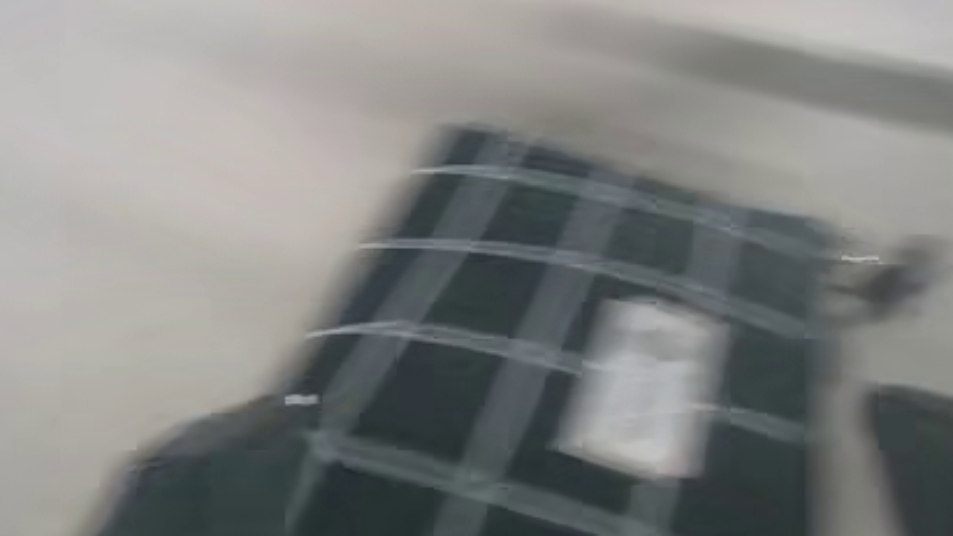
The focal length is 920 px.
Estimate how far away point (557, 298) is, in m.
0.250
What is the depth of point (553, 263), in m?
0.262
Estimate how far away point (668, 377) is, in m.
0.229
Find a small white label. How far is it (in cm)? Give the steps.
Position in the image: (634, 421)
Edge pixels: (586, 370), (704, 404)
Size in the image = √((704 - 586)² + (404 - 370)²) = 123 px
Real size ≈ 3.0 cm
Distance = focal length × real size / size in the image = 920 × 3.0 / 123 = 22.4 cm
